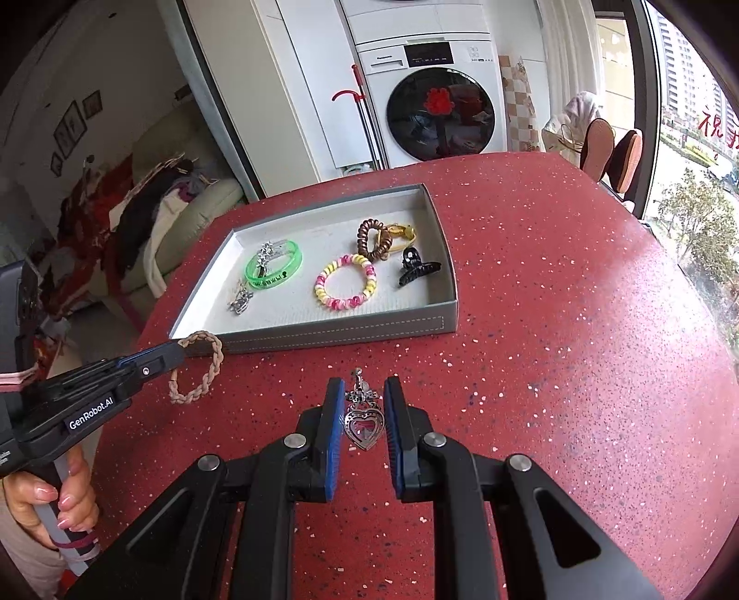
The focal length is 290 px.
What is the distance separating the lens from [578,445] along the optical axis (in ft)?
0.43

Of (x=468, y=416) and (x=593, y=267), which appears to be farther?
(x=593, y=267)

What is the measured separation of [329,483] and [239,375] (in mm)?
214

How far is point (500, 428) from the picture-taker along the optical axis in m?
0.16

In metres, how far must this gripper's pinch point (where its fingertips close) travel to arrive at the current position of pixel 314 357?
0.12

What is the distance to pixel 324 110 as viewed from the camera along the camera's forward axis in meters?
1.06

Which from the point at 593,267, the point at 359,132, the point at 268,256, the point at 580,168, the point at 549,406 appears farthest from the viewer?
the point at 359,132

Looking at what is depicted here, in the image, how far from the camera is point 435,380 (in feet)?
0.65

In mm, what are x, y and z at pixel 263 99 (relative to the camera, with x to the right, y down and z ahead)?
(-363, -795, 780)

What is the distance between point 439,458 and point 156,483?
278mm

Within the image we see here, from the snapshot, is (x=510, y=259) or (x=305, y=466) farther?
(x=510, y=259)

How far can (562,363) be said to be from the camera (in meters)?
0.17

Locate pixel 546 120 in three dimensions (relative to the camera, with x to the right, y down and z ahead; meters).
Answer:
(0.945, -0.994, 0.959)

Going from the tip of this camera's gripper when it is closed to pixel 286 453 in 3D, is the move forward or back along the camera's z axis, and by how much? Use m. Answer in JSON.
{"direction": "back", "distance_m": 0.059}

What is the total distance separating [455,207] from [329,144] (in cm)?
115.1

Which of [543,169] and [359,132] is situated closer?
[543,169]

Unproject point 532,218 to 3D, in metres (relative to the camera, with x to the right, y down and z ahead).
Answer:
(0.210, -0.119, 0.289)

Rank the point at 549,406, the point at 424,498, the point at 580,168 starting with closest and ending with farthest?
the point at 424,498 < the point at 549,406 < the point at 580,168

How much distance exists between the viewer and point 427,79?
86.8cm

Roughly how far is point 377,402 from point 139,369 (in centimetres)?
15.4

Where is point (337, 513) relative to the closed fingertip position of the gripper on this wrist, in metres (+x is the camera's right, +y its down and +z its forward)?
(-0.016, 0.092, 0.021)

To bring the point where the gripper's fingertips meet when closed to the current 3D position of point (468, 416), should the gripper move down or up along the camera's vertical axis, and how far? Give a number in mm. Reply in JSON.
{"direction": "down", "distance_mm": 32}

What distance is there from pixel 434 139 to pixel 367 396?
1.32 metres

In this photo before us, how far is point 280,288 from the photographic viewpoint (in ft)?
1.01

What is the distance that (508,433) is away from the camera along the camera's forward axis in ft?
0.52

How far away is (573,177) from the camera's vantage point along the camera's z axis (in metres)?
0.33

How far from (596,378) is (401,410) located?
0.18m
